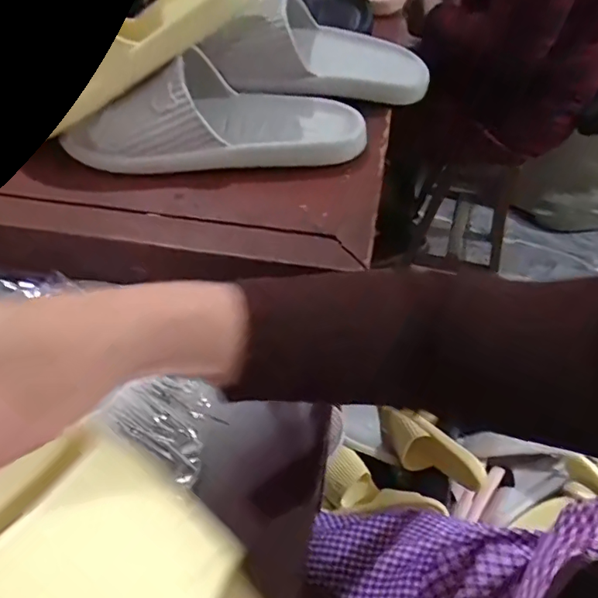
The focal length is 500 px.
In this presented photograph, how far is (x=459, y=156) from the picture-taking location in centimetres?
137.4

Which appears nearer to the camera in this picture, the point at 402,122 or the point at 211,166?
the point at 211,166

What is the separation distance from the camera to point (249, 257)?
38.0 centimetres

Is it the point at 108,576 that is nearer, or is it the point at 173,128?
the point at 108,576

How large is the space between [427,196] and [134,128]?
1.224 m

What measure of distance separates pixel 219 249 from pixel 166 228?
0.048m

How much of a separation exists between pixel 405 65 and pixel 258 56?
6.67 inches

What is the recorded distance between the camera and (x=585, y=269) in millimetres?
1589

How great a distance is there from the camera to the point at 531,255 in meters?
1.584

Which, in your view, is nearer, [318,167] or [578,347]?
[578,347]

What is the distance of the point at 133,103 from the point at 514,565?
0.508 m

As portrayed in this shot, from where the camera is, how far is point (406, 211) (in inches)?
61.99

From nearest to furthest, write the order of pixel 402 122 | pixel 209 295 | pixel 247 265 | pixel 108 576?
pixel 108 576
pixel 209 295
pixel 247 265
pixel 402 122

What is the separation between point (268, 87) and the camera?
1.579ft

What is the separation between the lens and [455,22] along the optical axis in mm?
1013

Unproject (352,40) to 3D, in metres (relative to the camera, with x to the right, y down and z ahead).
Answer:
(0.058, -0.277, 0.531)

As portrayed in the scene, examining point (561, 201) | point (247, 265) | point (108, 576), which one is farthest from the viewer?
point (561, 201)

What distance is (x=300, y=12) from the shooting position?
50.5 centimetres

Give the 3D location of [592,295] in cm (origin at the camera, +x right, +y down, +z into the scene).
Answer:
(14.3, -0.2, 24.2)

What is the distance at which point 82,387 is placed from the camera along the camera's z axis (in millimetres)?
194

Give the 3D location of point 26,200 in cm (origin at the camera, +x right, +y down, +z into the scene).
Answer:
(-23.0, -8.4, 41.9)

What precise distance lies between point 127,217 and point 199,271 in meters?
0.078

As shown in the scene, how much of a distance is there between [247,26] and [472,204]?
1219mm
